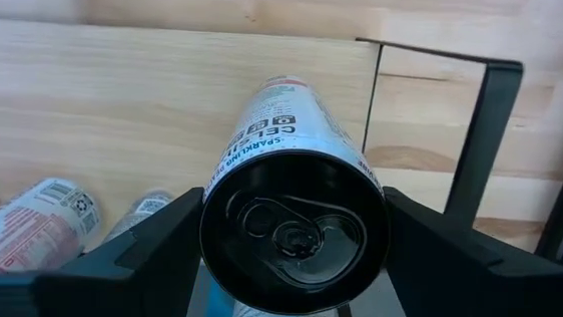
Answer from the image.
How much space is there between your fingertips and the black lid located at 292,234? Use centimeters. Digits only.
2.0
